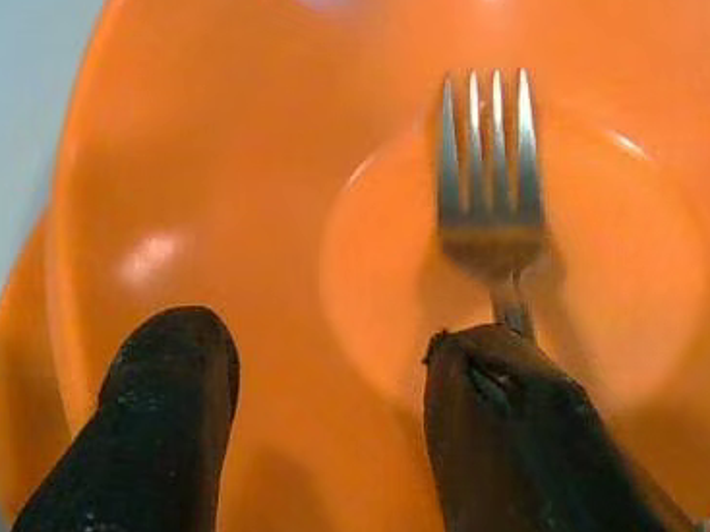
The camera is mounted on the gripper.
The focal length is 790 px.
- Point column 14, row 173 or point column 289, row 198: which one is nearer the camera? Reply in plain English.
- Checking point column 14, row 173 against point column 289, row 198, the one with less depth is point column 289, row 198.
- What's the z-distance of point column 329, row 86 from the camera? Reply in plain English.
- Seen from the camera, point column 329, row 86 lies at a depth of 19 centimetres.
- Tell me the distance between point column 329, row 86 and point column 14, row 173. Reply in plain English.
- Going straight from point column 329, row 86 to point column 14, row 173 covers 11 centimetres.
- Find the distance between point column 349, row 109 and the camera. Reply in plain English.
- The camera depth at point column 349, row 109 is 20 centimetres.
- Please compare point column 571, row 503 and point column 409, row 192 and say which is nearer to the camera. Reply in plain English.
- Of point column 571, row 503 and point column 409, row 192, the camera is closer to point column 571, row 503.
